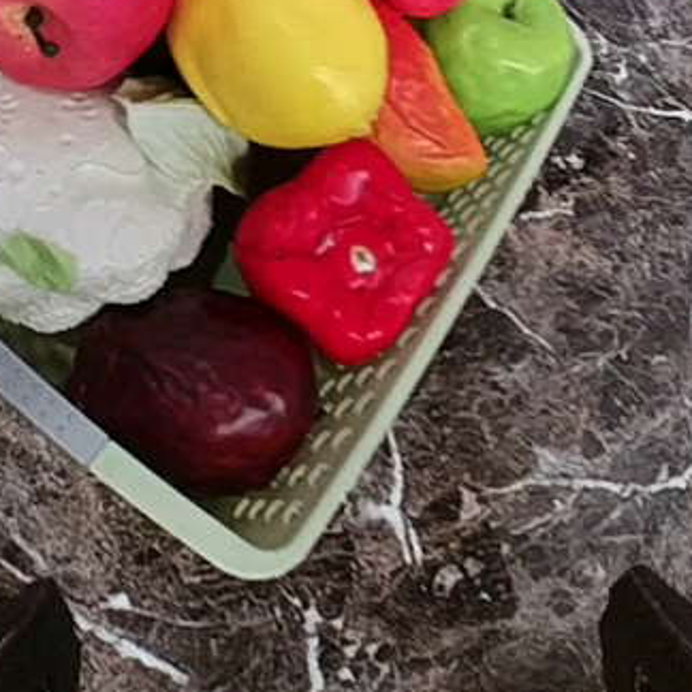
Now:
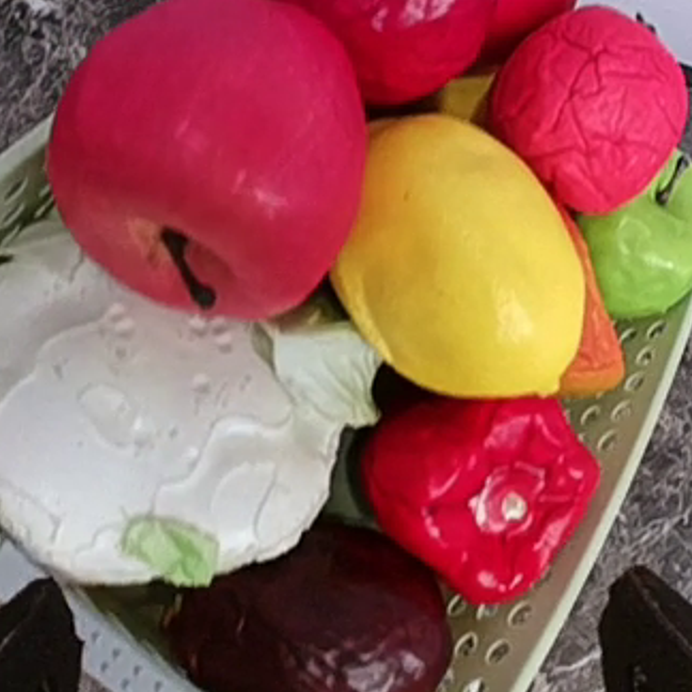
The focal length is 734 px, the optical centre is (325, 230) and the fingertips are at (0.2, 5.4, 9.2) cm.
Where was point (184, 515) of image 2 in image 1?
[46, 233]
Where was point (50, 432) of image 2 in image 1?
out of view
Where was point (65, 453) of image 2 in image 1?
out of view
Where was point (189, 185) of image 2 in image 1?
out of view
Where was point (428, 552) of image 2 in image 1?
[284, 301]
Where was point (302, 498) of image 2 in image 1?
[153, 234]
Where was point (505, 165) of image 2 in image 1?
out of view
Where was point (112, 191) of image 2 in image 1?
out of view
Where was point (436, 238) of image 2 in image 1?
[234, 1]
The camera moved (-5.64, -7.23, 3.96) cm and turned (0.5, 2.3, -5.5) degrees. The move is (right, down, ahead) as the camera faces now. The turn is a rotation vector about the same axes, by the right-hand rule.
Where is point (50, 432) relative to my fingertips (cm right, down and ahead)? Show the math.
Match in image 1: out of view, so can't triangulate
Depth ≈ 15.5 cm
Right of the camera ≈ -6.3 cm
Down from the camera ≈ 4.6 cm
Offset = (right, down, depth) − fingertips = (-6.3, 4.6, 15.5) − (0.2, 5.4, 9.2) = (-6.5, -0.8, 6.3) cm
Would closing now pinch that exact spot? no
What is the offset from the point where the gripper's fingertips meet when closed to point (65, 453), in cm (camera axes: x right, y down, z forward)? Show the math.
Match in image 1: out of view, so can't triangulate
Depth ≈ 15.4 cm
Right of the camera ≈ -5.9 cm
Down from the camera ≈ 5.0 cm
Offset = (right, down, depth) − fingertips = (-5.9, 5.0, 15.4) − (0.2, 5.4, 9.2) = (-6.1, -0.4, 6.2) cm
Would closing now pinch that exact spot? no
